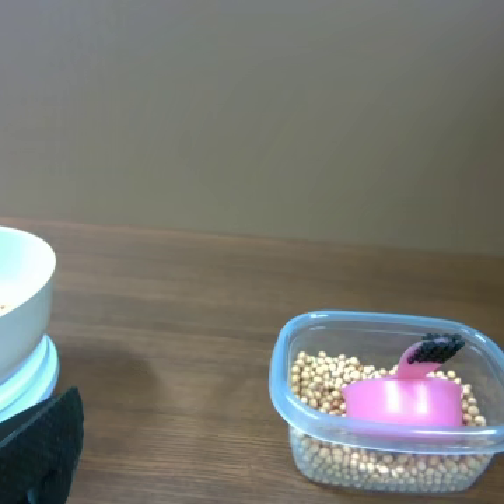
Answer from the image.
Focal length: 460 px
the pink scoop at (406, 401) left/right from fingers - Right: 5.8 cm
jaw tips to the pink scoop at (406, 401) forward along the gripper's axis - 12.8 cm
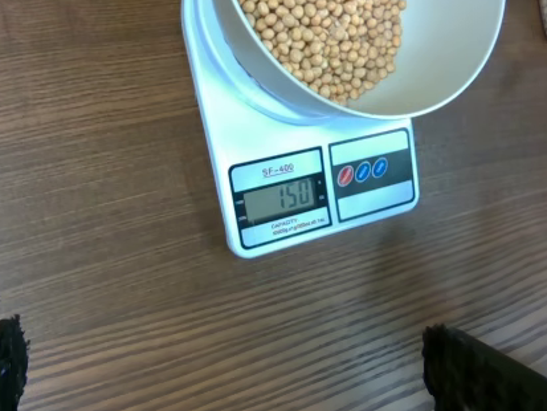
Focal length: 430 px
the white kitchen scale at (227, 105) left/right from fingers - Left: 0.5 cm
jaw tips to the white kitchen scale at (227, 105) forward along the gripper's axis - 19.1 cm
